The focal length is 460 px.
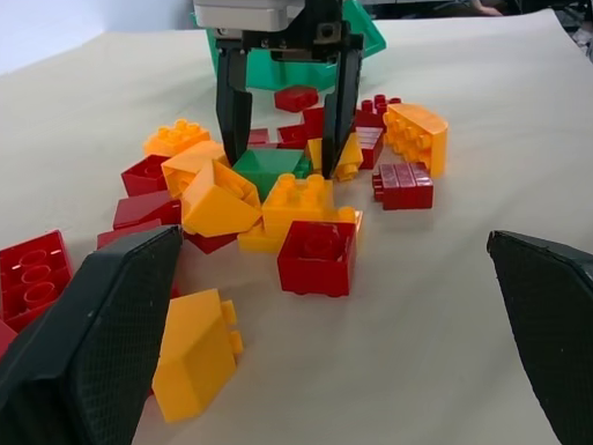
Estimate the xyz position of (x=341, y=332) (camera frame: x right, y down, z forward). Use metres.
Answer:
(0.019, 0.047, 0.195)

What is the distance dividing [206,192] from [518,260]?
0.16 metres

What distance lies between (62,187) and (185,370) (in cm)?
24.3

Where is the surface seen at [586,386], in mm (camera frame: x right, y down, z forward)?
(46, 26, 71)

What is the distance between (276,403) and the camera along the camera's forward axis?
0.17m

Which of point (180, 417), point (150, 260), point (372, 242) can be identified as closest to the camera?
point (150, 260)

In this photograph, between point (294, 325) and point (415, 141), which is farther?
point (415, 141)

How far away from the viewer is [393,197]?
0.848 ft

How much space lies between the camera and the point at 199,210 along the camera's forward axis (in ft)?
0.74

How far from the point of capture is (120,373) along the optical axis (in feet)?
0.23

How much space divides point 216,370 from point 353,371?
0.05 meters

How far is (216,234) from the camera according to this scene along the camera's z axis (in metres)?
0.24

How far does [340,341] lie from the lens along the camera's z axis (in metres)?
0.19

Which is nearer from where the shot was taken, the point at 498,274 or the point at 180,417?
the point at 498,274

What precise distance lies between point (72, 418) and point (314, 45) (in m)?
0.23

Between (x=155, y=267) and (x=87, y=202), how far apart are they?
26.1 cm

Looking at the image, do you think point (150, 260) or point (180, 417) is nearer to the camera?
point (150, 260)

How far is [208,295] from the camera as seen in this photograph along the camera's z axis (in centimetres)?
17.9

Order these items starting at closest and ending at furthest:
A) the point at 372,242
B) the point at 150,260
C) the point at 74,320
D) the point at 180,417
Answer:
1. the point at 74,320
2. the point at 150,260
3. the point at 180,417
4. the point at 372,242

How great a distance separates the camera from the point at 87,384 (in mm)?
61

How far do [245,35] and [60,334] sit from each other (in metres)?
0.23

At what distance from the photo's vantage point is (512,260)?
3.68 inches

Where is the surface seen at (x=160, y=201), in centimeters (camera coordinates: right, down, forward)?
(-6.7, -1.0, 22.4)
